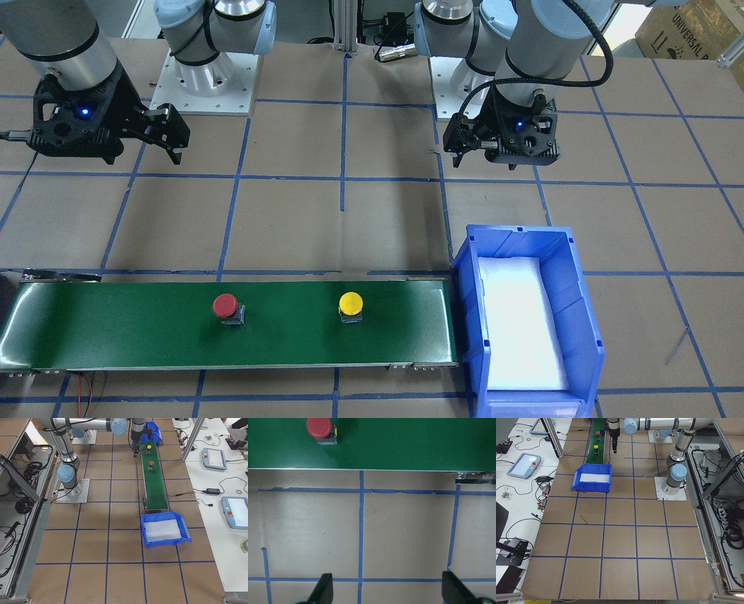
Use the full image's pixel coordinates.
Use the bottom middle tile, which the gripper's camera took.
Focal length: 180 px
(1) With 7 cm more along my pointing direction, would I still be short of the red button at (x=319, y=426)?
Solution: yes
(2) Tell me whether the red button at (x=319, y=426) is left or right of the end effector.
Solution: left
(3) Would you say the end effector should go up or down, in its camera view, to point directly at the red button at (x=319, y=426)?
Solution: up
